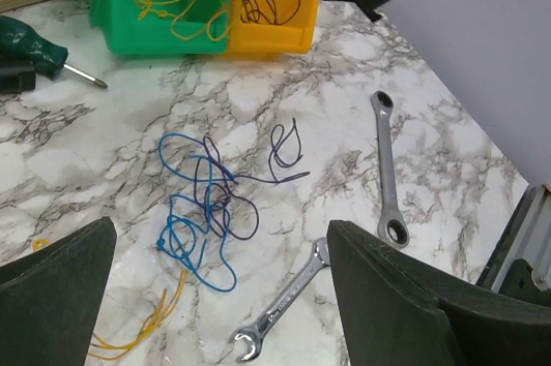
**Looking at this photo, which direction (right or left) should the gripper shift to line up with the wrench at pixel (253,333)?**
right

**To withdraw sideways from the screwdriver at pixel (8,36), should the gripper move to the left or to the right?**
right

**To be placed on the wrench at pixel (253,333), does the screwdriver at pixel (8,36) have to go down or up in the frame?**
down

